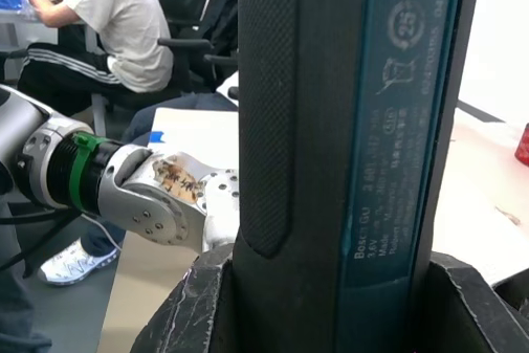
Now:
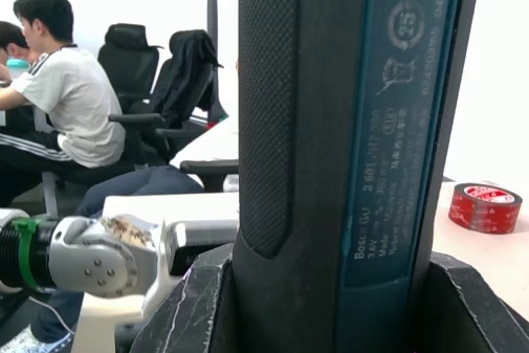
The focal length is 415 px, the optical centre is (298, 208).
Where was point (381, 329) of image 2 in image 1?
on the gripper
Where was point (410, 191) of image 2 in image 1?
on the gripper
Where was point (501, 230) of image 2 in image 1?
out of view
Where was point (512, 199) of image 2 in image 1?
out of view
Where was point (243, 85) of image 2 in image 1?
on the gripper
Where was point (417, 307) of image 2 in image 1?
on the gripper
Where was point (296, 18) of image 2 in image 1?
on the gripper
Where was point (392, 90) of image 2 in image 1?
on the gripper
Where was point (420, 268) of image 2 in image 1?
on the gripper
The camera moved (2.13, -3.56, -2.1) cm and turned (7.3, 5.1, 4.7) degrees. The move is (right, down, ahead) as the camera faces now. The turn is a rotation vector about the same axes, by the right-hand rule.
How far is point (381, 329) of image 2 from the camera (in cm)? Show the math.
Match in image 1: it moves with the camera, so can't triangulate
Depth by eye ≈ 7.0 cm
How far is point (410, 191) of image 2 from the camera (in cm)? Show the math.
Match in image 1: it moves with the camera, so can't triangulate
Depth by eye ≈ 6.2 cm
